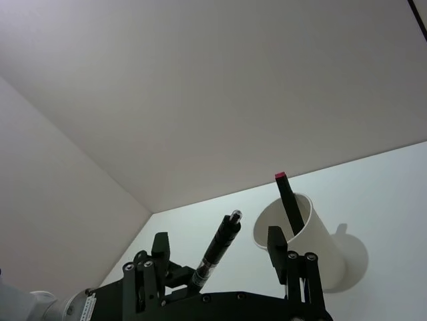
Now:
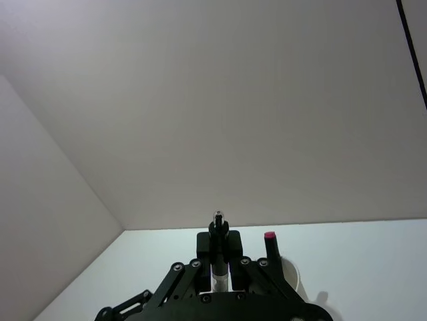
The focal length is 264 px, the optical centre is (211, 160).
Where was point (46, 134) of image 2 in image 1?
[63, 136]
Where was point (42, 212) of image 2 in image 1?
[75, 208]
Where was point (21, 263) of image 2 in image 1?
[67, 255]
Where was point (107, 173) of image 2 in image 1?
[126, 162]
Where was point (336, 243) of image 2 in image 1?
[350, 180]
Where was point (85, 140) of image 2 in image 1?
[99, 134]
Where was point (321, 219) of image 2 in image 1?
[333, 162]
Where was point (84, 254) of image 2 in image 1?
[120, 240]
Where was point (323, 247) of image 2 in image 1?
[338, 186]
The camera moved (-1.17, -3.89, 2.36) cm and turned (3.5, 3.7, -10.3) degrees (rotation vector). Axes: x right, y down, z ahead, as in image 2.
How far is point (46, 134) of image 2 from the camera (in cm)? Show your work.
Same point in image 1: (63, 136)
Lens distortion: small
Without the rotation = (63, 136) rotated by (-3.5, -3.7, 10.3) degrees = (46, 123)
Parallax in y = 123 - 134 = -11 px
Pixels from centre = 123 - 160 = -37 px
Depth = (focal length × move down - pixels from centre × move ahead) / parallax = (264 × (-3.89) - (-37) × 2.36) / (-11) = (-1026.96 - (-87.32)) / (-11) = -939.64 / (-11) = 85.4 cm
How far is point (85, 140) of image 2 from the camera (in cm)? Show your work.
Same point in image 1: (99, 134)
Lens distortion: small
Without the rotation = (99, 134) rotated by (-3.5, -3.7, 10.3) degrees = (84, 128)
Parallax in y = 128 - 140 = -12 px
Pixels from centre = 128 - 160 = -32 px
Depth = (focal length × move down - pixels from centre × move ahead) / parallax = (264 × (-3.89) - (-32) × 2.36) / (-12) = (-1026.96 - (-75.52)) / (-12) = -951.44 / (-12) = 79.3 cm
